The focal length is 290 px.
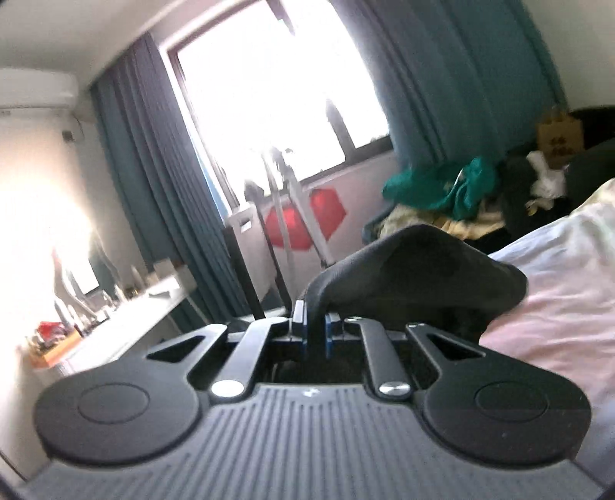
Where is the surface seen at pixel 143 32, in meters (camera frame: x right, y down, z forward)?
(-1.331, -1.649, 1.485)

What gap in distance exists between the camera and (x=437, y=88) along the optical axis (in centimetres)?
134.9

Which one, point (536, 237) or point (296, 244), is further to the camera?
point (296, 244)

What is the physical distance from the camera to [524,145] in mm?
1299

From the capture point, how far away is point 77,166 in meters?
1.54

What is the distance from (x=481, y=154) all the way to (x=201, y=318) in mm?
2141

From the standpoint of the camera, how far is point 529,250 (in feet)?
1.46

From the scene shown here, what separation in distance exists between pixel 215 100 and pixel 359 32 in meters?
1.13

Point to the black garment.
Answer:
(415,265)

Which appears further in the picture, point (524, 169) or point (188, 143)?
point (188, 143)

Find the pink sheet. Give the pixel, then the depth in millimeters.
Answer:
(557, 292), 338 millimeters

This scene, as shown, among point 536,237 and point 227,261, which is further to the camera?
point 227,261

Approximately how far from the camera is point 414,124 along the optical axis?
1.45m

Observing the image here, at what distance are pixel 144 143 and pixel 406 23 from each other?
1.96 metres

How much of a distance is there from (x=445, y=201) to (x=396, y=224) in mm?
273

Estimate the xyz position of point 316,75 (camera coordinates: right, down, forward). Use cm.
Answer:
(1.7, -111.7, 168.7)

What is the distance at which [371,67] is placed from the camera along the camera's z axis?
4.599 feet

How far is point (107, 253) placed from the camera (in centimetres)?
167.2

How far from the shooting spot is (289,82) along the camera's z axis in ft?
5.69
